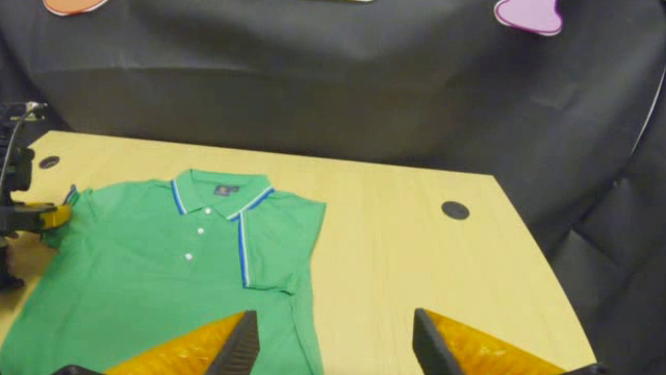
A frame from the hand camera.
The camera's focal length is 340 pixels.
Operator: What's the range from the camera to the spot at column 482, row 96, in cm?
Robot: 57.4 centimeters
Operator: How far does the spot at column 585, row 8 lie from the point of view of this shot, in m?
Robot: 0.418 meters
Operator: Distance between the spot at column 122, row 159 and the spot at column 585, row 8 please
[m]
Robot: 1.013 meters
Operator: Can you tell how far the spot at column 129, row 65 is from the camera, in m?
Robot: 0.549 meters
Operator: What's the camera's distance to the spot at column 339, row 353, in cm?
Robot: 32.1 centimeters
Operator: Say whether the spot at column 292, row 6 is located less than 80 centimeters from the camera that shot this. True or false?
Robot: True
